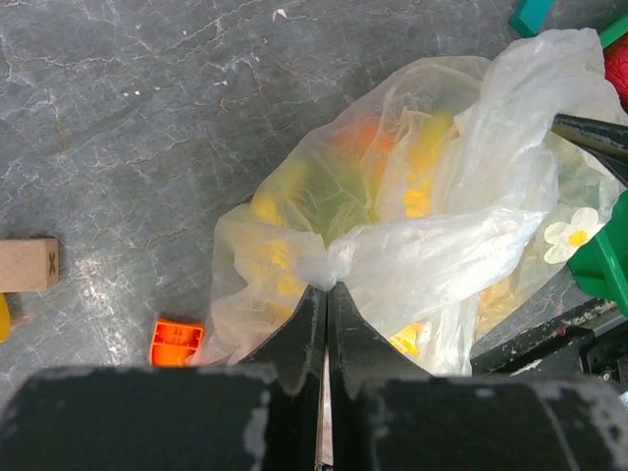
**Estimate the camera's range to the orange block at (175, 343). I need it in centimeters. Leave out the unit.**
30.0

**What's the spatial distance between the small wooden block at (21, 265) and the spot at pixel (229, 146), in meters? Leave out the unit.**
0.151

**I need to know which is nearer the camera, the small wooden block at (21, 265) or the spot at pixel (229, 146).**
small wooden block at (21, 265)

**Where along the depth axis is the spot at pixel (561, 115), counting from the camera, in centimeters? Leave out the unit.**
17.2

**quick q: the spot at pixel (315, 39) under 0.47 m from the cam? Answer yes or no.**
yes

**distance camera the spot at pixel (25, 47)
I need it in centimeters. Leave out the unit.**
27.6

